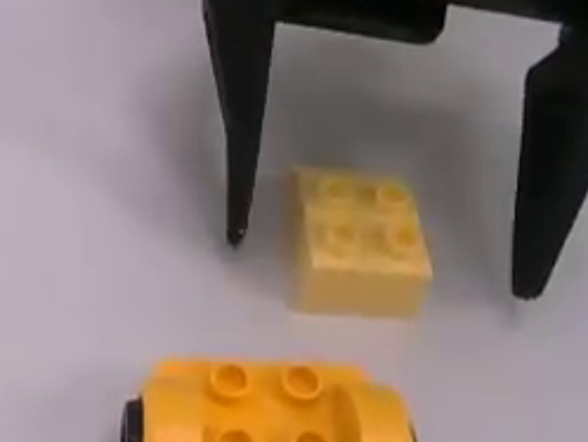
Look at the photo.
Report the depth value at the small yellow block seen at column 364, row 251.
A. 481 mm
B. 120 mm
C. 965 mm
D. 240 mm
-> D
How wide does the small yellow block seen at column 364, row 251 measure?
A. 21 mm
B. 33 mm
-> B
